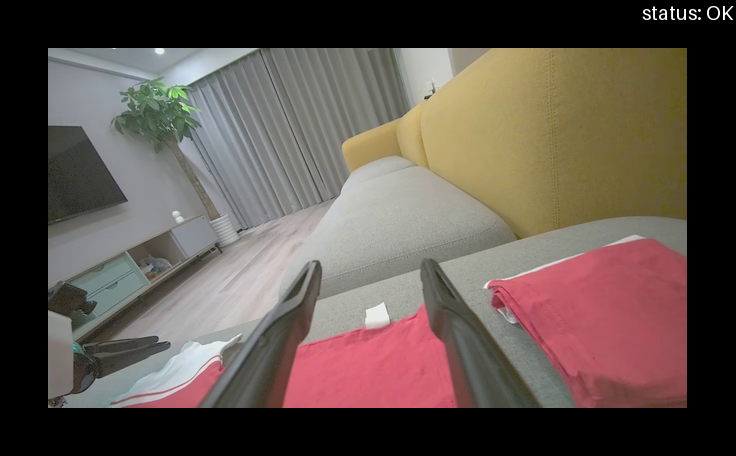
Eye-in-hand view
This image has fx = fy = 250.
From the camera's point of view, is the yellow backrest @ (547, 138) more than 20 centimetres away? Yes
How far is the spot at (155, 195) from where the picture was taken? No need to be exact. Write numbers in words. Two hundred fifty-seven centimetres
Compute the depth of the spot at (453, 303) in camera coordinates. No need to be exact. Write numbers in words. Eight centimetres
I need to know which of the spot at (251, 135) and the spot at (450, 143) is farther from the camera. The spot at (251, 135)
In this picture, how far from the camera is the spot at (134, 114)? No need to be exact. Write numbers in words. Two hundred thirty-eight centimetres
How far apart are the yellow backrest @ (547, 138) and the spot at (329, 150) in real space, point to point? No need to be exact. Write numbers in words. Three hundred thirty-two centimetres
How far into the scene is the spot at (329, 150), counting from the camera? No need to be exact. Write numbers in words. Three hundred forty centimetres
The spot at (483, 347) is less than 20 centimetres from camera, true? Yes
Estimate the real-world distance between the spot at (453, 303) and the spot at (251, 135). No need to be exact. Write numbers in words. Three hundred ninety-five centimetres
